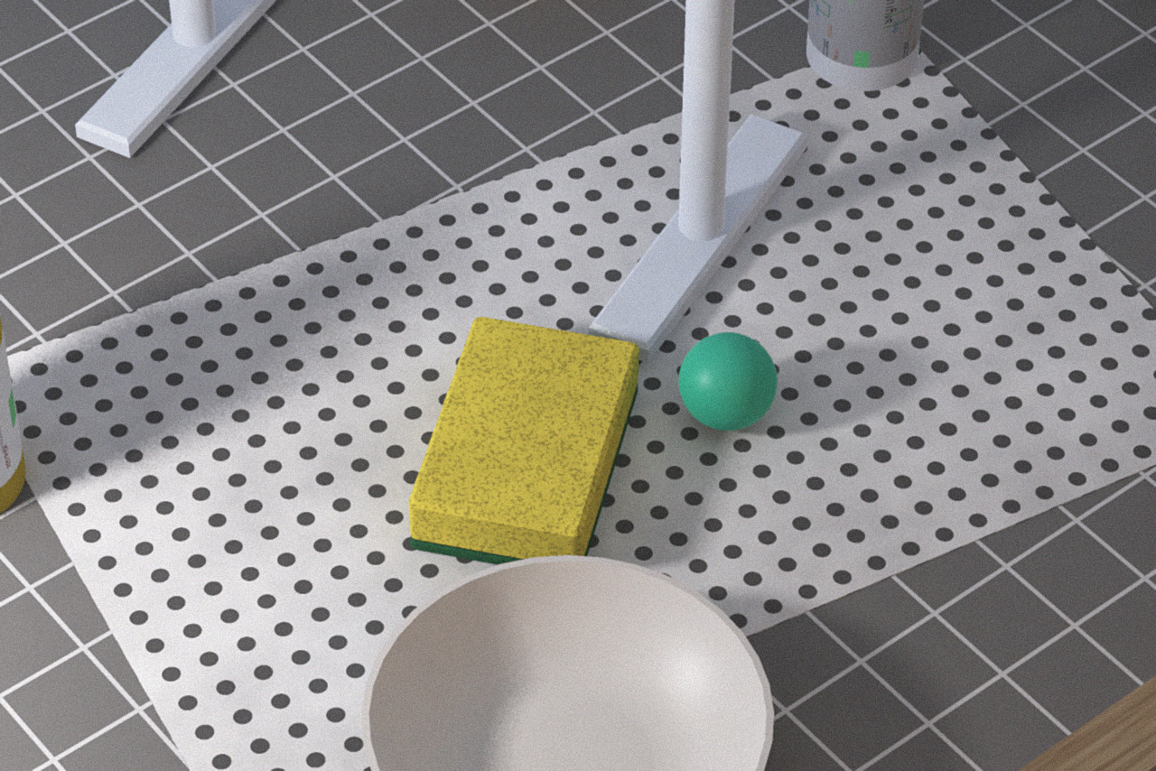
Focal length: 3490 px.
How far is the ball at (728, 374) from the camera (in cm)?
149.6
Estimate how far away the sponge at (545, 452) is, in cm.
147.7
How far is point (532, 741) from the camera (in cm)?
140.3
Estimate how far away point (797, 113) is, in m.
1.664
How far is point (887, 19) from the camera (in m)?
1.643
